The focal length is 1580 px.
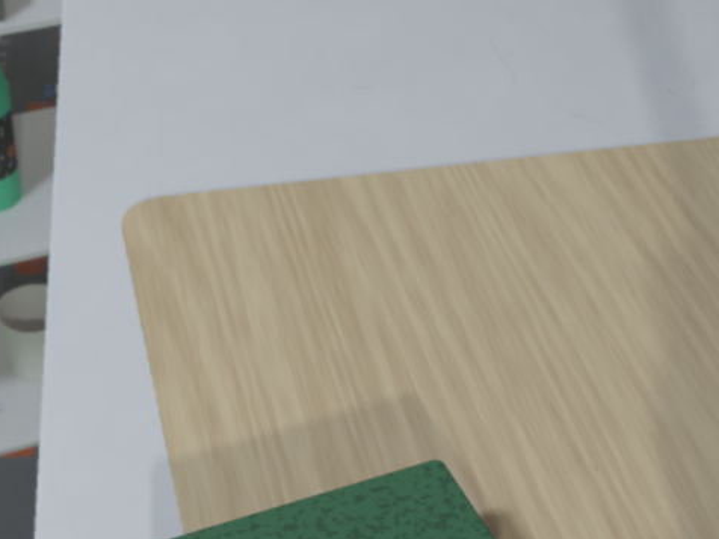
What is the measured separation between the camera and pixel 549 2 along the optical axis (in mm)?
788

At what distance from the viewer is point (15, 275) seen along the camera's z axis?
2.04 m

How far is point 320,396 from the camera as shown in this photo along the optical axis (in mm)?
557

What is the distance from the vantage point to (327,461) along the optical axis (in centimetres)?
53.2

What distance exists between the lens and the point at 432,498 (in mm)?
478

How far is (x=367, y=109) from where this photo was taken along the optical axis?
0.71 metres
